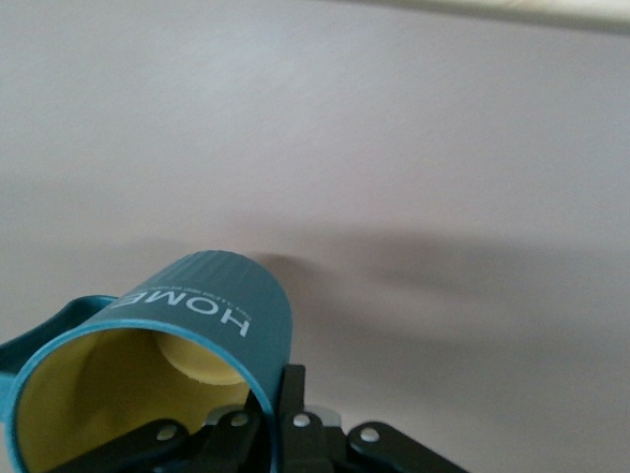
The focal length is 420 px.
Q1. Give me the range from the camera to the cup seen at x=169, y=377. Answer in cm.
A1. I'd say 19.8 centimeters.

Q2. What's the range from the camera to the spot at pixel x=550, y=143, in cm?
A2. Somewhere near 23.9 centimeters.

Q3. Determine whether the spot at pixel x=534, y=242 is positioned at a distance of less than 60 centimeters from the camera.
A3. yep

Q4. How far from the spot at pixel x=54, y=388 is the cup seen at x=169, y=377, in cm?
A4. Best guess: 6.5 centimeters.

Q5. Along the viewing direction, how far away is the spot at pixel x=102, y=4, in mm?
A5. 249 millimeters from the camera.

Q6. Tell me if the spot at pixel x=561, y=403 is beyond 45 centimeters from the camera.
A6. nope

